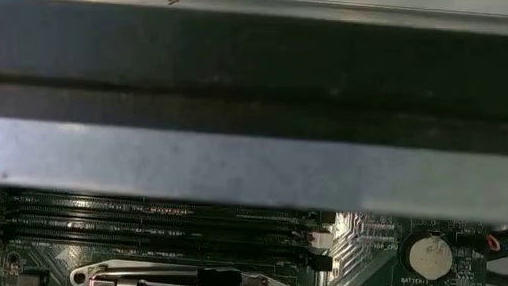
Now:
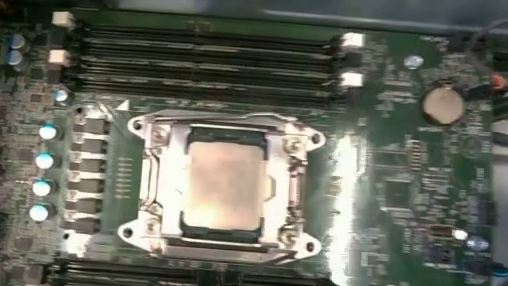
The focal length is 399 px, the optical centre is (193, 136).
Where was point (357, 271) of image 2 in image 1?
out of view
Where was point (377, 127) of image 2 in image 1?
[352, 280]
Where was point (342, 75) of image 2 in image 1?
[311, 233]
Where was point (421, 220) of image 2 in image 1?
out of view
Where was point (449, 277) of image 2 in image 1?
out of view
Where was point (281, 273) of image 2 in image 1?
out of view
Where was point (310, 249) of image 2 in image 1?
out of view
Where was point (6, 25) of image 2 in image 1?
out of view
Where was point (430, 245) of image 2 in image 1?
out of view
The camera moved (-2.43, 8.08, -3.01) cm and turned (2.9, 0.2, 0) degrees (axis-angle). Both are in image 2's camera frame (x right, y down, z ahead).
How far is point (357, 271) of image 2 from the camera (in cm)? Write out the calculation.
Same point in image 1: out of view, so can't triangulate
Depth: about 20.3 cm
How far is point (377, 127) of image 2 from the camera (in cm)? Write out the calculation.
Same point in image 1: (352, 280)
Lens distortion: small
Corrected for the turn = (352, 280) rotated by (-2.9, -0.2, 0) degrees = (354, 303)
Shift in y = 303 - 127 = 176 px
Pixels from centre = 303 - 136 = 167 px
Depth = (focal length * move down - pixels from centre * move ahead) / shift = (399 * 8.08 - 167 * (-3.01)) / 176 = (3223.92 - (-502.67)) / 176 = 3726.59 / 176 = 21.2 cm
